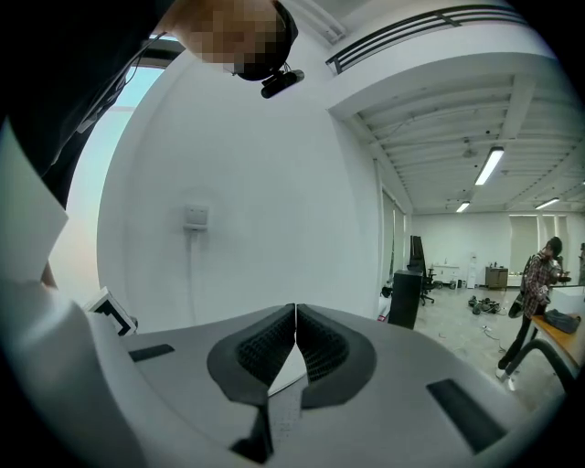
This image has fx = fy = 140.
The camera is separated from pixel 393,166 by 2.1 m.
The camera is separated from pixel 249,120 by 0.6 m.
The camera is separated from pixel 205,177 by 0.5 m.
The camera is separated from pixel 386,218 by 2.6 m.
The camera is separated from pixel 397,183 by 2.5 m.
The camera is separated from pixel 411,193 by 3.0 m.
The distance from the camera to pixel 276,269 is 0.7 m.
